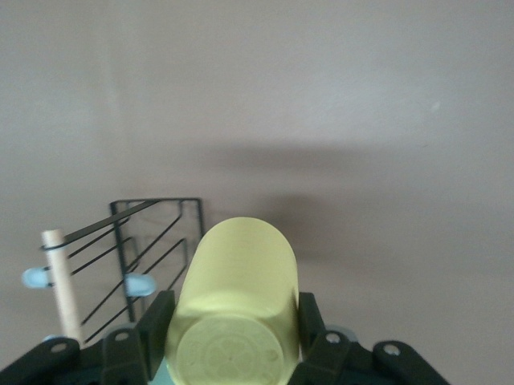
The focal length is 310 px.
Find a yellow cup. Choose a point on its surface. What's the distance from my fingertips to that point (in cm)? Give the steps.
Where the fingertips would meet: at (238, 306), depth ~ 16.4 cm
Yellow cup: at (233, 332), depth ~ 12.4 cm
Ahead = object depth - fingertip depth = 12.4 - 16.4 = -4.0 cm
Right of the fingertips ~ 0.1 cm
Down from the fingertips ~ -0.4 cm
Distance = sqrt(ahead**2 + right**2 + down**2) = sqrt((-4.0)**2 + 0.1**2 + (-0.4)**2) = 4.0 cm
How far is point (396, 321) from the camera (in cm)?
39.2
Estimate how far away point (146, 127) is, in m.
0.40
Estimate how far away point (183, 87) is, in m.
0.38
